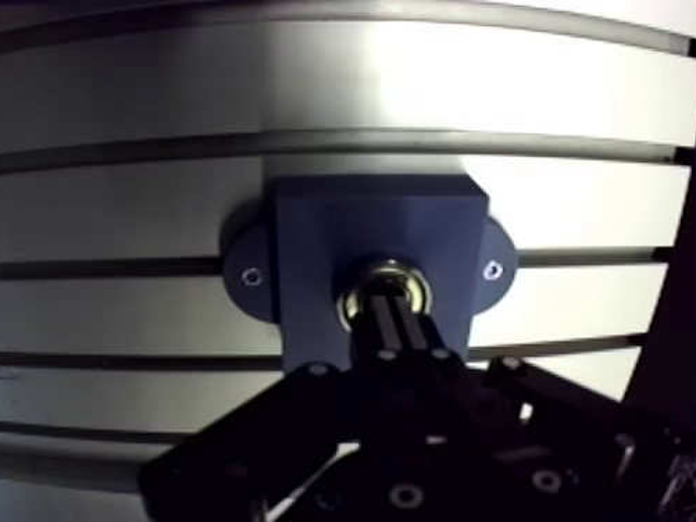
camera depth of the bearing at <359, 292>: 7.3 inches
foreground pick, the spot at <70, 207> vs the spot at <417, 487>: the spot at <417, 487>
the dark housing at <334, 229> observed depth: 7.2 inches
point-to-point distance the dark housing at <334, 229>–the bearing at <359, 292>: 0.9 inches
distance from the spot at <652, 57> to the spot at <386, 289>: 5.9 inches
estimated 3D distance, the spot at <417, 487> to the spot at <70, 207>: 6.9 inches
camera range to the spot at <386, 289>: 7.3 inches
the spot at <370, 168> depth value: 7.8 inches
